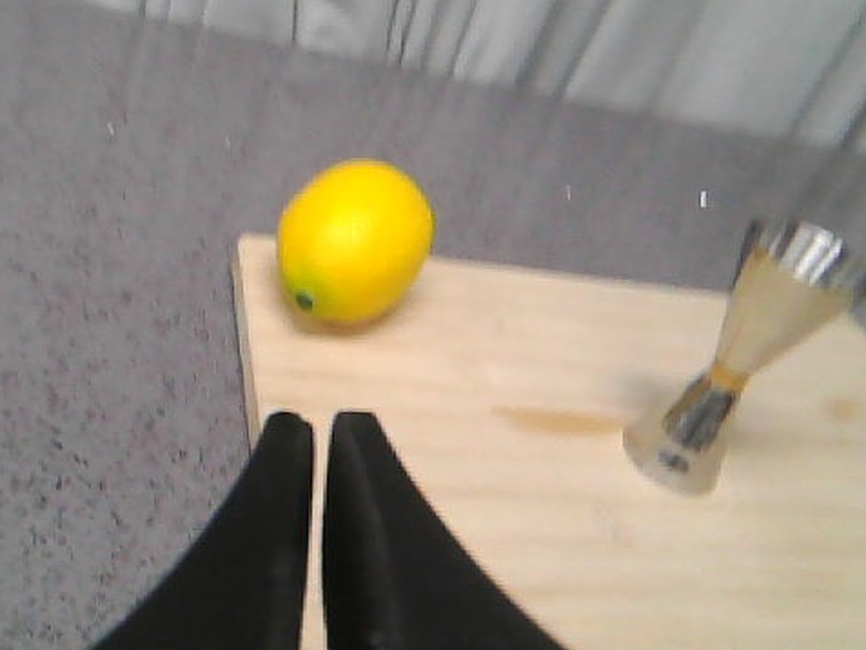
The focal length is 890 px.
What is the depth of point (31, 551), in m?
0.30
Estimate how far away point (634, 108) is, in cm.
83.6
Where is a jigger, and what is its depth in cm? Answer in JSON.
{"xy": [797, 276], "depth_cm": 32.0}
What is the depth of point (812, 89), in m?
0.85
